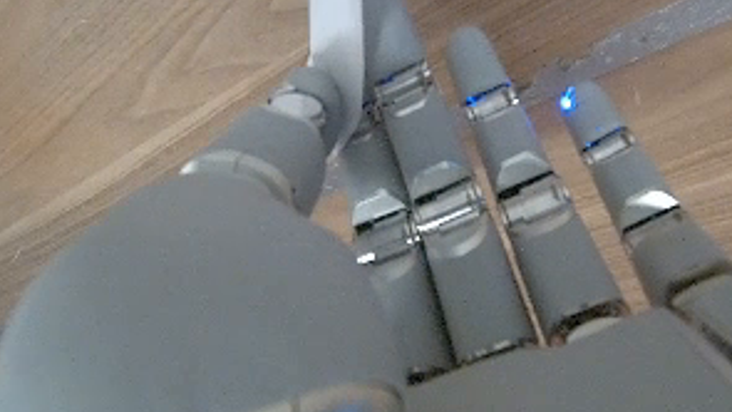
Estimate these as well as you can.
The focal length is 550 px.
> The spot at (x=117, y=112) or the spot at (x=708, y=125), which one's closer?
The spot at (x=708, y=125)
> The spot at (x=182, y=125) or the spot at (x=638, y=60), which one's closer?
The spot at (x=638, y=60)
> Need depth of the spot at (x=554, y=21) from the camera. No need to be exact. Write numbers in words.
Twenty-five centimetres
> Any idea how far the spot at (x=554, y=21) is from the spot at (x=638, y=60)? No need to be exact. Write numbers in words.
Five centimetres
